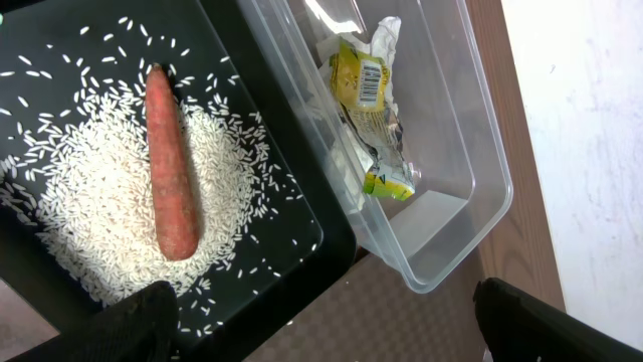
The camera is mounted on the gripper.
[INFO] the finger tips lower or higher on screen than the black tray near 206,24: Lower.
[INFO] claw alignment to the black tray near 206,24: Left by 8.4 centimetres, up by 7.1 centimetres.
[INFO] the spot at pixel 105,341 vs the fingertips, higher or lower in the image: Lower.
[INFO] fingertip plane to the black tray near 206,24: 18.7 centimetres.
